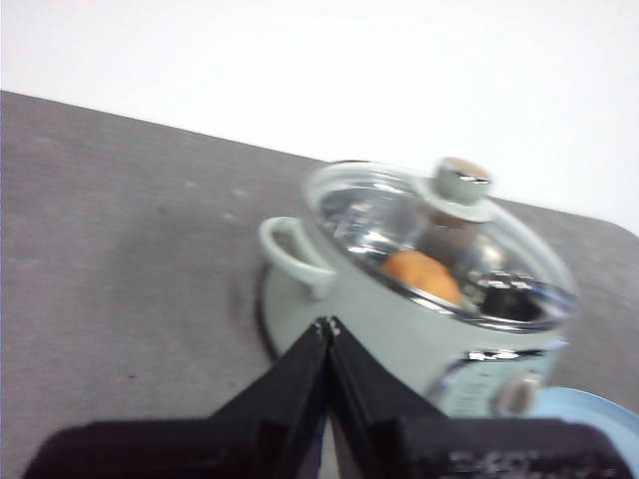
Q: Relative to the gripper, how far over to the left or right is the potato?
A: right by 7.8 cm
